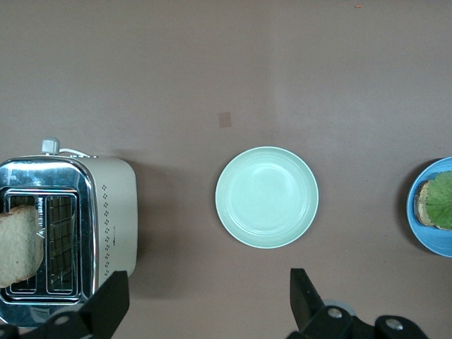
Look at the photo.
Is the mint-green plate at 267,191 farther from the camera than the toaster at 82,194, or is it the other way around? mint-green plate
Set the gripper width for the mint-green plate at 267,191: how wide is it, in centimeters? 20.0
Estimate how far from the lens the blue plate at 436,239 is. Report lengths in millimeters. 537
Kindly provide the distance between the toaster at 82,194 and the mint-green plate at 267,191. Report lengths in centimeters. 32.8
